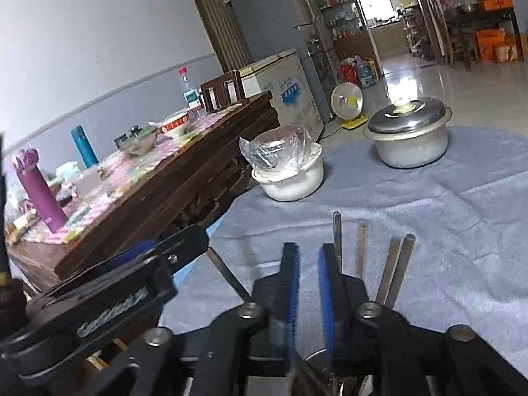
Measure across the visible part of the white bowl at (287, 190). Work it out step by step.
Actual size ≈ 15.0 cm
Edges: (264, 189), (323, 168)
Size in the image = sqrt((323 - 264)^2 + (189 - 168)^2) = 63 px
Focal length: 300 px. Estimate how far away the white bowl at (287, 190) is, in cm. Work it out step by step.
Distance from the camera = focal length * actual size / size in the image = 300 * 15.0 / 63 = 71.4 cm
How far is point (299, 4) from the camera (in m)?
3.091
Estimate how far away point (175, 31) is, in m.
2.098
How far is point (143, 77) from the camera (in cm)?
177.2
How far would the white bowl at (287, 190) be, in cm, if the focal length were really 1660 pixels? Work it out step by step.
Distance from the camera = focal length * actual size / size in the image = 1660 * 15.0 / 63 = 395.2 cm
